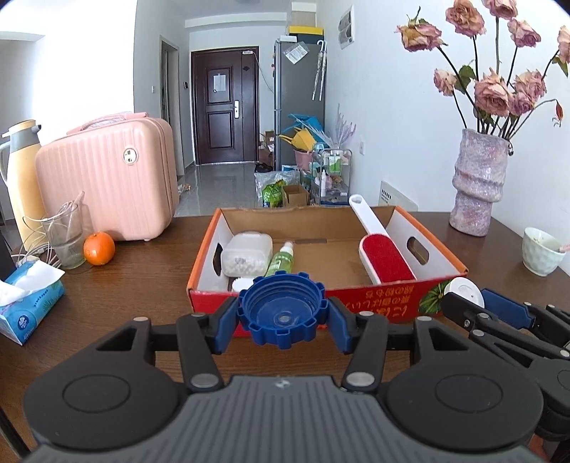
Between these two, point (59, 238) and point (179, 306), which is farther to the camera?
point (59, 238)

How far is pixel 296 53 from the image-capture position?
2.431m

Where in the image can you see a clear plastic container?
(246,255)

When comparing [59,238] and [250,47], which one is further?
[250,47]

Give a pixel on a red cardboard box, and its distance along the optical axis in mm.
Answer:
(378,303), 275 mm

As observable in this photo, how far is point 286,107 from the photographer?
2.742 meters

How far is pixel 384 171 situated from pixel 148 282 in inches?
57.05

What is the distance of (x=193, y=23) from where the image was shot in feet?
10.406

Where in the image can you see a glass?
(68, 235)

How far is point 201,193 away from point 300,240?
2931 mm

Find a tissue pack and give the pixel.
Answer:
[27,303]

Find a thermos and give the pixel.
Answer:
(23,178)

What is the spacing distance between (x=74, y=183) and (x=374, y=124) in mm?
1664

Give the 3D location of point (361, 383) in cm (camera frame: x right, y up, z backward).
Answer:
(2.0, -3.7, -5.8)

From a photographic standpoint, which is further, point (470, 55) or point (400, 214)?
point (470, 55)

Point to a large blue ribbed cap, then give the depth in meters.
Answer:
(283, 309), 0.150 meters

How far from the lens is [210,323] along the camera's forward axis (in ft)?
0.349

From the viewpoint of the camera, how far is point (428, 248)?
0.363 meters

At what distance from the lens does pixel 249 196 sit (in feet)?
9.982

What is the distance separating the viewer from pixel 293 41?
7.760 ft

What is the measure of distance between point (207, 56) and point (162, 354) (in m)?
4.891

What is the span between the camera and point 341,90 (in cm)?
211.5

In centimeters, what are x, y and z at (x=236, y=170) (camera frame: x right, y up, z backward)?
(-75.7, 108.1, -415.9)
